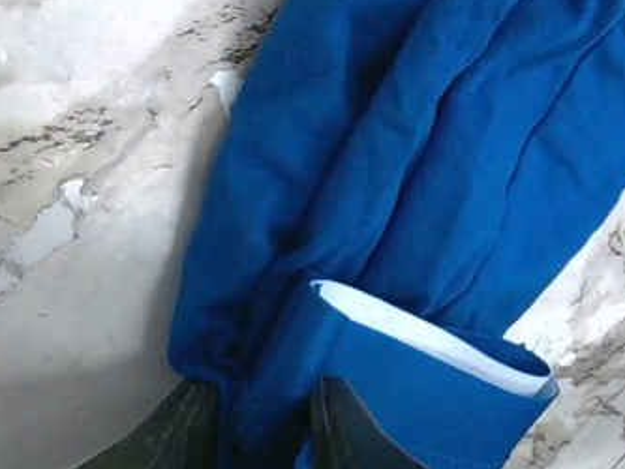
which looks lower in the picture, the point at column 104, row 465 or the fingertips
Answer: the point at column 104, row 465
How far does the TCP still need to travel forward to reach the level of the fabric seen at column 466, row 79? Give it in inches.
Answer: 1.6 in
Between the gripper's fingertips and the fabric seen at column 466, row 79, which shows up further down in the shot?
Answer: the gripper's fingertips
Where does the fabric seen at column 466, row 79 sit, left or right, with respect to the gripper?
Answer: right
